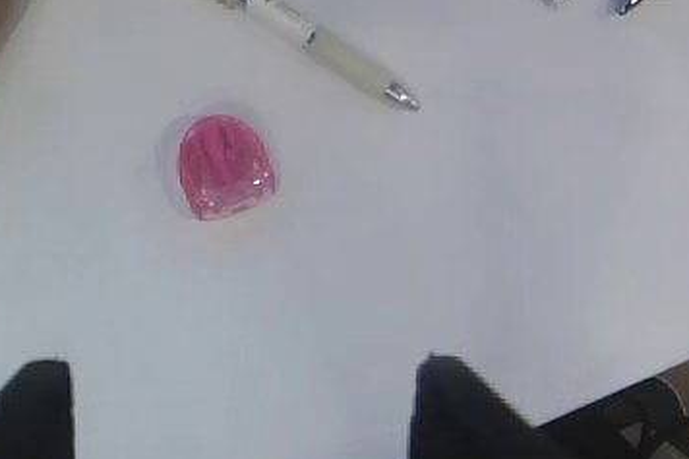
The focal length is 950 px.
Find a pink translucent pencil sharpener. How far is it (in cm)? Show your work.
Location: (229, 179)
Endpoints: (204, 118), (242, 211)
Apparent span = sqrt((242 - 204)^2 + (211 - 118)^2) = 100 px
True span: about 4.1 cm
Distance = focal length * true span / apparent span = 950 * 4.1 / 100 = 38.9 cm
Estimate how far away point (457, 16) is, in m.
0.418
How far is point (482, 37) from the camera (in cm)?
41.7
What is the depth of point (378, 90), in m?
0.405
